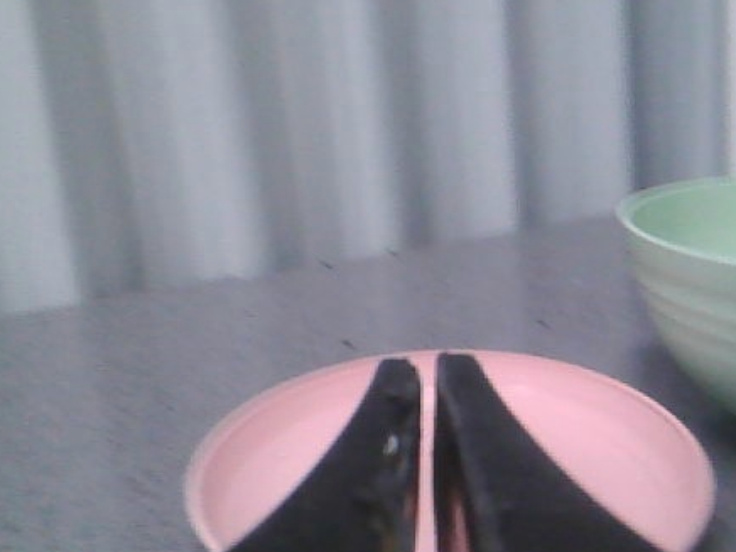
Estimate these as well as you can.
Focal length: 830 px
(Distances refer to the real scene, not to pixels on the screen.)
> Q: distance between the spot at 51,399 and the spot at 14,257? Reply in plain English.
My estimate is 0.206 metres.
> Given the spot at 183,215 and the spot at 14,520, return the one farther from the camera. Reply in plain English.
The spot at 183,215 is the more distant one.
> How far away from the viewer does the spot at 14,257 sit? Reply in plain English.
I'd say 0.657 metres.
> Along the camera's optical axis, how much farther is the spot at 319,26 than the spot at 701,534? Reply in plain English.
The spot at 319,26 is 0.369 metres farther back.
